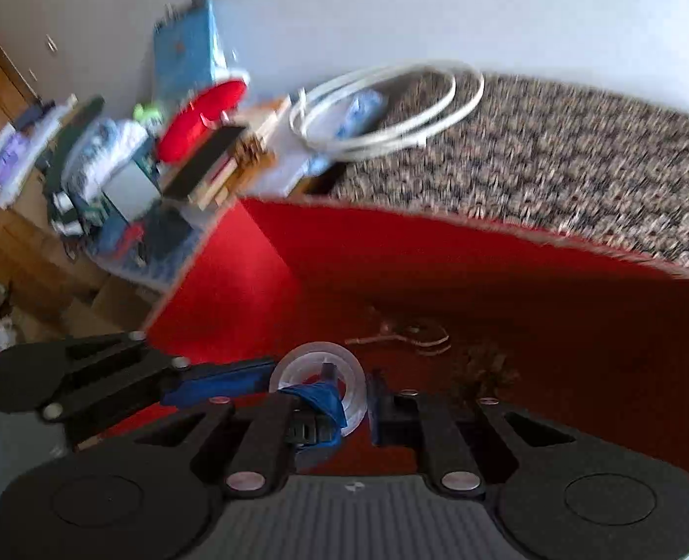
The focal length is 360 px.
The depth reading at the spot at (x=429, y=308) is 247 mm.
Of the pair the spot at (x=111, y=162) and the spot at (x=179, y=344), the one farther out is the spot at (x=111, y=162).
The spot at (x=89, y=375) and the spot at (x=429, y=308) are 208 mm apart.
